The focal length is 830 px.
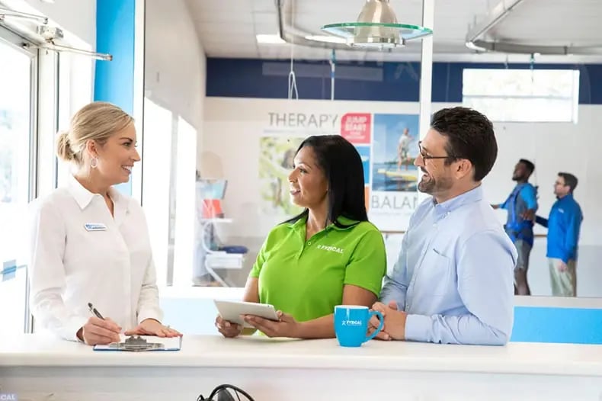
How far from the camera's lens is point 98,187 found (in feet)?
8.55

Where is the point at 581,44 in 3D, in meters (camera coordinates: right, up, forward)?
(1.70, 0.94, 5.02)

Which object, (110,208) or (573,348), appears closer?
(573,348)

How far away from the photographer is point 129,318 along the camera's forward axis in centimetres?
264

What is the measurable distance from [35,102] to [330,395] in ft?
9.26

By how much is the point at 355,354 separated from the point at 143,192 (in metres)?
3.11

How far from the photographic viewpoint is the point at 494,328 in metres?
2.17

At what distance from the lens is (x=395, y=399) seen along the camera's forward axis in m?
2.00

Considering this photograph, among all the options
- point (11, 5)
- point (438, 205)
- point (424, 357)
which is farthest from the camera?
point (11, 5)

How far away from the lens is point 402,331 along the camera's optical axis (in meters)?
2.23

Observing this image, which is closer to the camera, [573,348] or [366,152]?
[573,348]

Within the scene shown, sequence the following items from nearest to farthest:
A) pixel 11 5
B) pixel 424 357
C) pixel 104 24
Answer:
pixel 424 357 → pixel 11 5 → pixel 104 24

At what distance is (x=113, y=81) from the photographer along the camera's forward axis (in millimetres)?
4734

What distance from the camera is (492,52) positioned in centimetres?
503

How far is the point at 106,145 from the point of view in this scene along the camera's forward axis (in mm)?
2592

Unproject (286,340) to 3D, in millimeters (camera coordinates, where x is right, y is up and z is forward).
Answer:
(-39, -382, 2266)

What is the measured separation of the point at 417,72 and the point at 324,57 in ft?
1.85

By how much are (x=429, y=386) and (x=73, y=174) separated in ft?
4.38

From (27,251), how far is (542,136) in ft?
11.5

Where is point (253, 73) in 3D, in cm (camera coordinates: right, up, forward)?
(-29, 77, 501)

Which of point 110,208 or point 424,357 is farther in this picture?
point 110,208

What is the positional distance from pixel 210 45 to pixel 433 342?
3181mm

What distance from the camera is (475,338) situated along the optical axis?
2.18 metres
